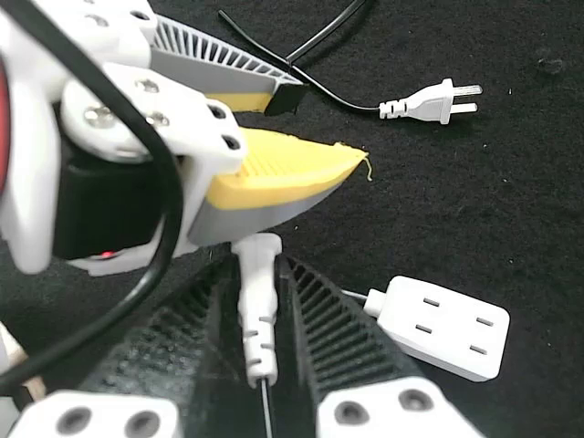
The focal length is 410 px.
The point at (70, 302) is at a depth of 195 mm.
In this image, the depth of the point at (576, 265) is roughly 200 mm.
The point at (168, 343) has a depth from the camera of 91 mm.
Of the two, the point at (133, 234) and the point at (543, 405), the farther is the point at (543, 405).
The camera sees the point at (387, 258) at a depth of 202 mm.
